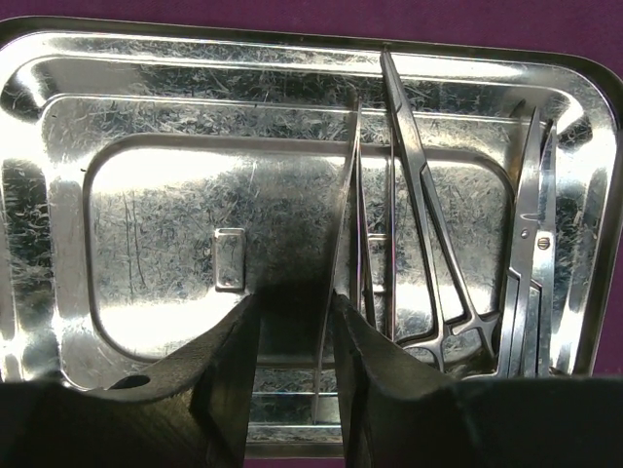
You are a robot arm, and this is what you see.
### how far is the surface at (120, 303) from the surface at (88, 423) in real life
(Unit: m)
0.131m

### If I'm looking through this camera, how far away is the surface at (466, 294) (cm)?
15.6cm

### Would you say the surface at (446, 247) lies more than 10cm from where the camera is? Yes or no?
Yes

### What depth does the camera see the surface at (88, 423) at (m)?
0.037m

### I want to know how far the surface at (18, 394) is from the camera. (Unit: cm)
3.3cm

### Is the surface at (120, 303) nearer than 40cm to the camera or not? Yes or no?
Yes

